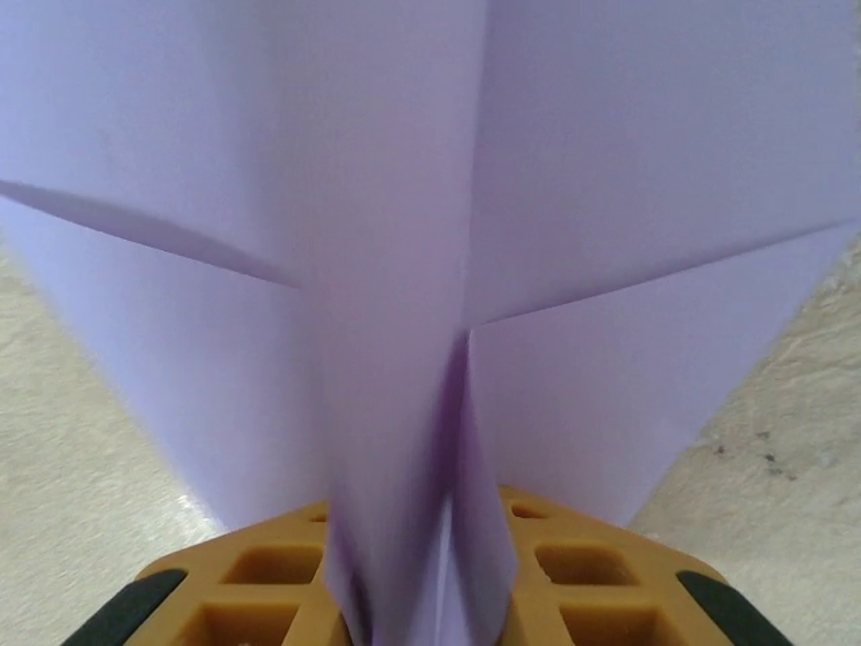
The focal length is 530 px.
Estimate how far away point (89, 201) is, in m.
0.089
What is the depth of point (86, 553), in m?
0.105
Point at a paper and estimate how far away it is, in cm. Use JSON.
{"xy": [273, 205], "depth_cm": 8.7}
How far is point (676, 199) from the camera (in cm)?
8.0
